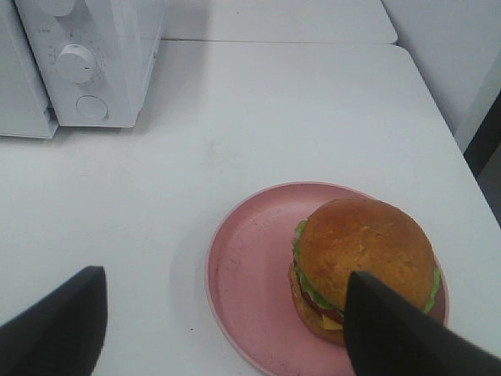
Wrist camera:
**Question:** What's the left-right, up-down, front-back correction to get the jaws on the bun @ column 311, row 318?
(A) left 6.8 centimeters, down 14.5 centimeters, forward 17.7 centimeters (B) right 6.8 centimeters, up 14.5 centimeters, forward 17.7 centimeters (C) left 6.8 centimeters, up 14.5 centimeters, forward 17.7 centimeters (D) right 6.8 centimeters, down 14.5 centimeters, forward 17.7 centimeters
**Answer:** (D)

**Question:** What's the left-right, up-down, front-back correction to get the jaws on the pink plate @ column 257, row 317?
(A) left 2.7 centimeters, down 16.1 centimeters, forward 19.9 centimeters (B) left 2.7 centimeters, up 16.1 centimeters, forward 19.9 centimeters (C) right 2.7 centimeters, down 16.1 centimeters, forward 19.9 centimeters (D) right 2.7 centimeters, up 16.1 centimeters, forward 19.9 centimeters
**Answer:** (C)

**Question:** What's the left-right, up-down, front-back correction to get the jaws on the microwave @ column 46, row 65?
(A) right 19.0 centimeters, down 3.2 centimeters, forward 37.9 centimeters (B) left 19.0 centimeters, up 3.2 centimeters, forward 37.9 centimeters (C) left 19.0 centimeters, down 3.2 centimeters, forward 37.9 centimeters (D) right 19.0 centimeters, up 3.2 centimeters, forward 37.9 centimeters
**Answer:** (B)

